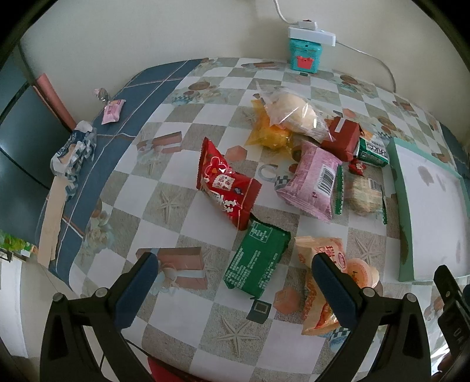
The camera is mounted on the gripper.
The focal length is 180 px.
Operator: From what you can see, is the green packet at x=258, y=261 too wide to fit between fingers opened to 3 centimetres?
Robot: Yes
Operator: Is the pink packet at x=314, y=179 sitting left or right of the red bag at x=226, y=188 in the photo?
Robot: Right
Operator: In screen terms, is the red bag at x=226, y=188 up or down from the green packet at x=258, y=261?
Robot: Up
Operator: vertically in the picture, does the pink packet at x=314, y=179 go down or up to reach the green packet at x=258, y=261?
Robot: Down
